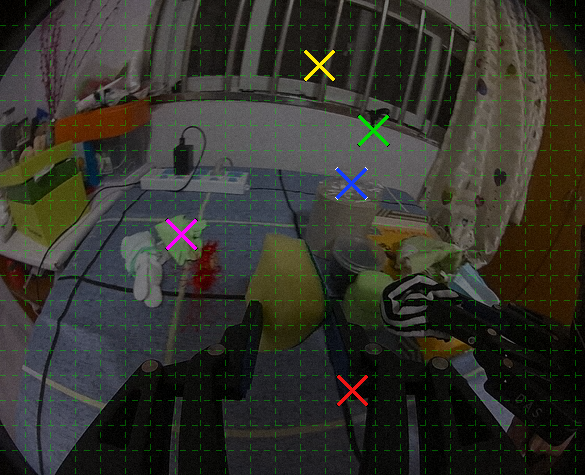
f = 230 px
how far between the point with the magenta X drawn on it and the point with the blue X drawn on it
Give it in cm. 25.4
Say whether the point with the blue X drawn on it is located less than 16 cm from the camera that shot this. no
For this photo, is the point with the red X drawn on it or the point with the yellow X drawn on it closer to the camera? point with the red X drawn on it
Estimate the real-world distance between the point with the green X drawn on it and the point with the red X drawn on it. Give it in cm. 73.1
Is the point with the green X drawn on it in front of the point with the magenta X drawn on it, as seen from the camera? no
